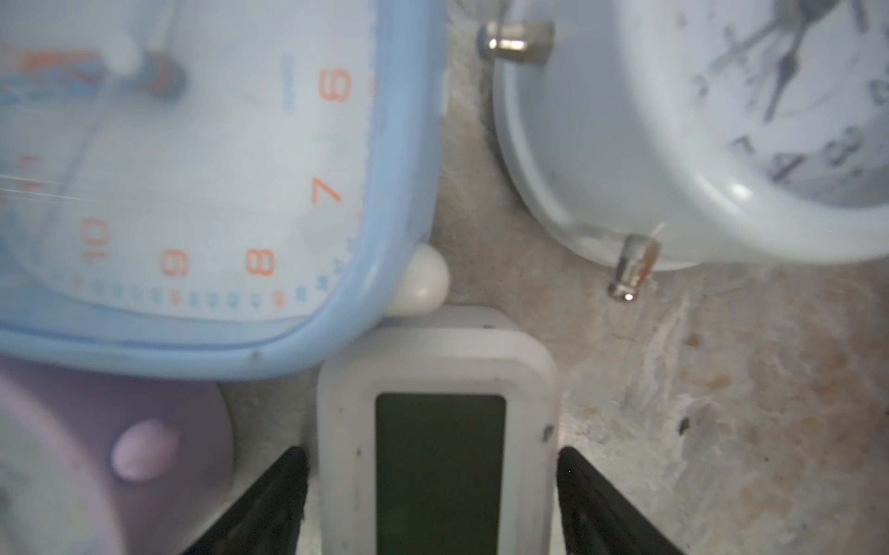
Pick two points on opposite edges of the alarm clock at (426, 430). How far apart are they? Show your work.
True span: about 5.2 cm
Edge pixels: (317, 430), (557, 430)
Span in the image = 557 - 317 = 240 px
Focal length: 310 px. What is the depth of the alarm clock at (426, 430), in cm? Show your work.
Depth = focal length * true span / span in the image = 310 * 5.2 / 240 = 6.7 cm
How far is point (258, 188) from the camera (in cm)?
5.3
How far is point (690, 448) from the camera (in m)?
0.10
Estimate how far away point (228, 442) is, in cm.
9.3
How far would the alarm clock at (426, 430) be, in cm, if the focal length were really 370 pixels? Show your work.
Depth = focal length * true span / span in the image = 370 * 5.2 / 240 = 8.0 cm
